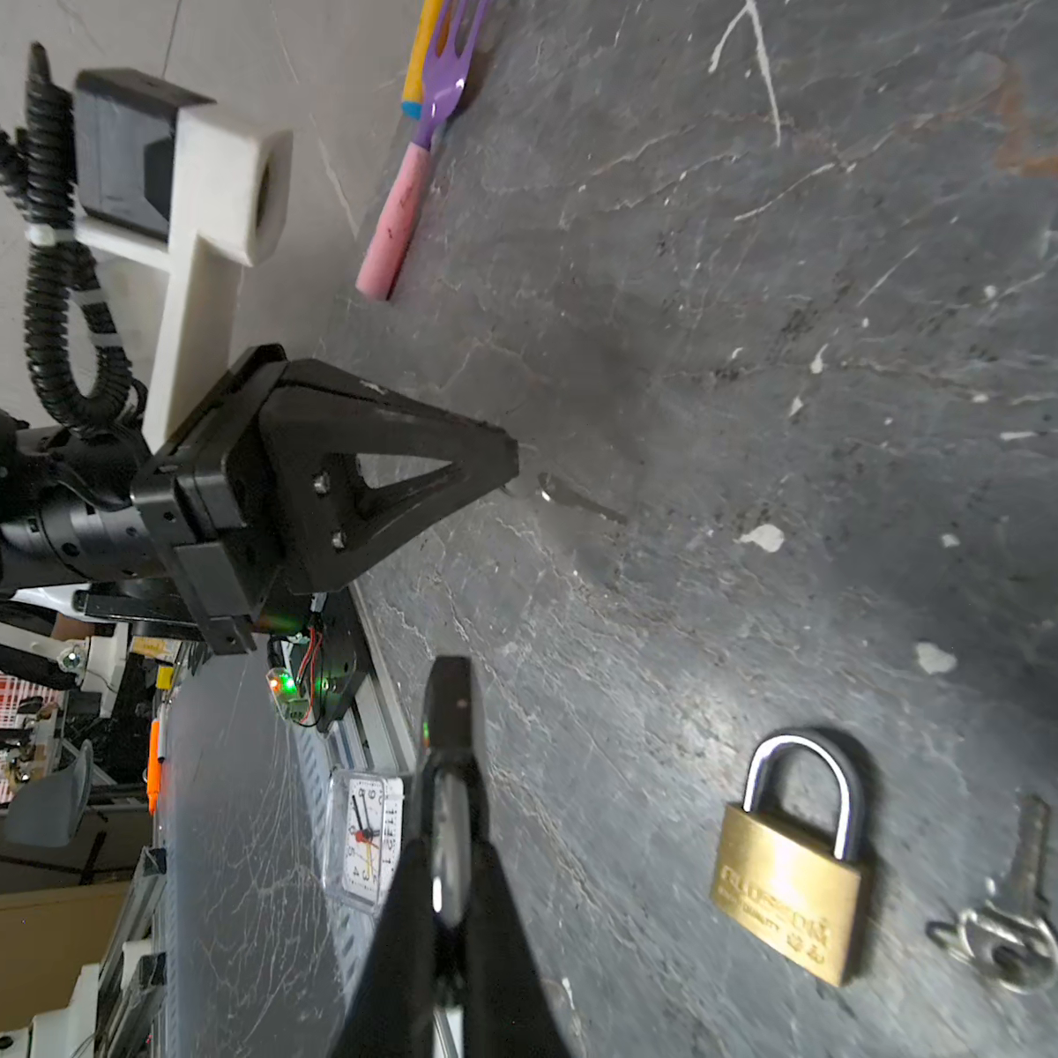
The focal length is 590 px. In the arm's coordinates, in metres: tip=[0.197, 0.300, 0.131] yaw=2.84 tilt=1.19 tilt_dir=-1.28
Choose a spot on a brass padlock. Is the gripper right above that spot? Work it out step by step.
Brass padlock: pixel (788, 890)
Spot straight below the gripper: (786, 840)
Gap right in the picture ≈ -0.002 m
Gap up in the picture ≈ -0.011 m
Picture right, in the arm's axes = (cos(yaw), sin(yaw)) = (cos(2.84), sin(2.84)) = (-0.955, 0.297)
Picture up, in the arm's axes = (-sin(yaw), cos(yaw)) = (-0.297, -0.955)
Move = gap right * picture right + gap up * picture up = -0.002 * (-0.955, 0.297) + (-0.011) * (-0.297, -0.955) = (0.005, 0.010) m
Goal = tip + move = (0.197, 0.300) + (0.005, 0.010) = (0.202, 0.310) m
Distance to move = sqrt(0.005^2 + 0.010^2) = 0.011 m
Lined up (within 0.02 m)? 0.011 < 0.02, so yes
